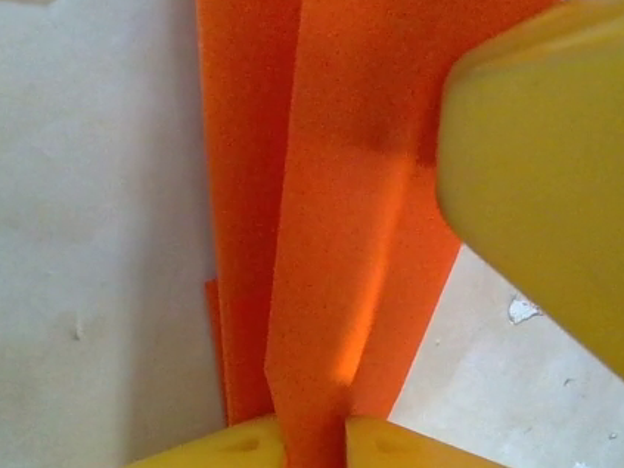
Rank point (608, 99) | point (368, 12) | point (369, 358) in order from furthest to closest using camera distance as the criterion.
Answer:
point (369, 358) > point (368, 12) > point (608, 99)

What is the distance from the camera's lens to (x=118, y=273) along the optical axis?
0.076 meters

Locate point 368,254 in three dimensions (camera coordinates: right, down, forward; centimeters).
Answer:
(0.8, 0.3, 8.3)

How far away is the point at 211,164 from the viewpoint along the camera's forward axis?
0.257 feet

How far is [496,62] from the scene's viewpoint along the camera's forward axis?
0.051m

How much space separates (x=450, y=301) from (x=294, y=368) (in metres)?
0.042

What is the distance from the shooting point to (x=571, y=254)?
0.045 metres

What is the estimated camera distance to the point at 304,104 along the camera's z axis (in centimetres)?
7.3

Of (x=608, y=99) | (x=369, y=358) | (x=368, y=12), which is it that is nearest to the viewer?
(x=608, y=99)

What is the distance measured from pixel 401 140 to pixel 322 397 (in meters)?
0.039

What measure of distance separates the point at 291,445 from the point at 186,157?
0.044 meters

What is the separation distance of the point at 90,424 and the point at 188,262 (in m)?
0.025

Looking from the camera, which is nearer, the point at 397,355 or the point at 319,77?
the point at 319,77

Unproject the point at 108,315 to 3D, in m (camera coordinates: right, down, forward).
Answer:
(-0.027, 0.011, 0.076)

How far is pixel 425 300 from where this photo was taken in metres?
0.098

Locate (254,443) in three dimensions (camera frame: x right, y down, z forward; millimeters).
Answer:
(-8, 29, 79)

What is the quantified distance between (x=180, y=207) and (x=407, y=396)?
58 millimetres

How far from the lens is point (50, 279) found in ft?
0.235

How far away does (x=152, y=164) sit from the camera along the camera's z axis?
0.077 meters

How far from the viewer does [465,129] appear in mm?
52

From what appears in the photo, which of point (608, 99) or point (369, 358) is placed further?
point (369, 358)

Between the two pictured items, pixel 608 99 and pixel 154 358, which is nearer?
pixel 608 99

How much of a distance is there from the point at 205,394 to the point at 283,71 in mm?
48
